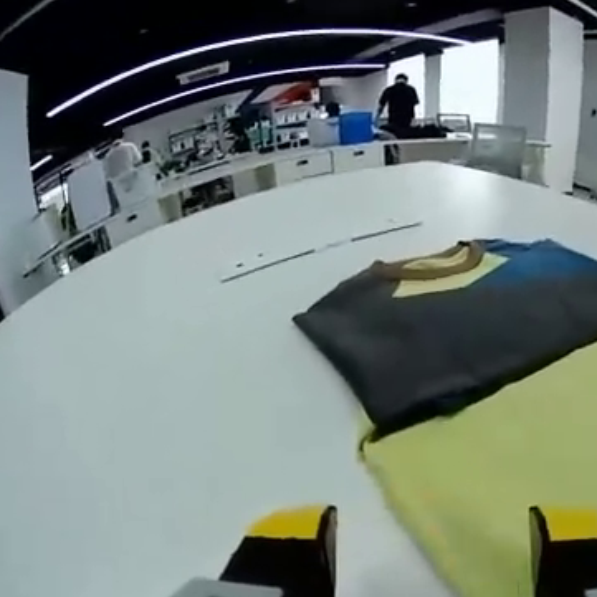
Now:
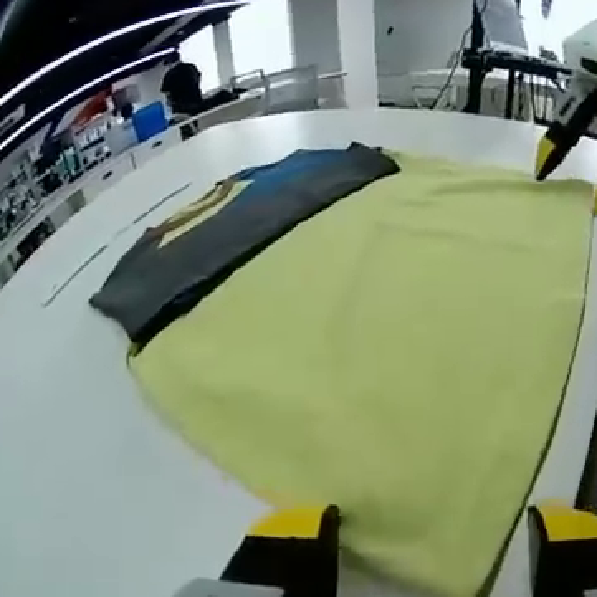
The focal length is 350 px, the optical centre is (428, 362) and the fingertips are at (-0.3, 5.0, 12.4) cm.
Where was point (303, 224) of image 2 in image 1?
[578, 352]
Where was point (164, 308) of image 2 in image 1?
[424, 402]
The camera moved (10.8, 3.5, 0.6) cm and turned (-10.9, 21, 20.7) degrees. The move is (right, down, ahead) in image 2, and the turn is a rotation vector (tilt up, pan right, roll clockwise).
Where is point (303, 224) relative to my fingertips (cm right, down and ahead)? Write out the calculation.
In image 1: (578, 352)
Lens distortion: too large to triangulate
Depth by eye ≈ 26.0 cm
Right of the camera ≈ -10.4 cm
Down from the camera ≈ -11.4 cm
From the fingertips = (right, down, depth) - fingertips = (-10.4, -11.4, 26.0) - (-0.3, 5.0, 12.4) = (-10.1, -16.4, 13.6) cm
Is that point where the fingertips would close? no
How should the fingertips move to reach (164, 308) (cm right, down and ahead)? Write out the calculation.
In image 1: (424, 402)
Lens distortion: too large to triangulate
Depth by eye ≈ 18.7 cm
Right of the camera ≈ -18.1 cm
Down from the camera ≈ -3.7 cm
From the fingertips = (right, down, depth) - fingertips = (-18.1, -3.7, 18.7) - (-0.3, 5.0, 12.4) = (-17.8, -8.7, 6.3) cm
Is that point where the fingertips would close? no
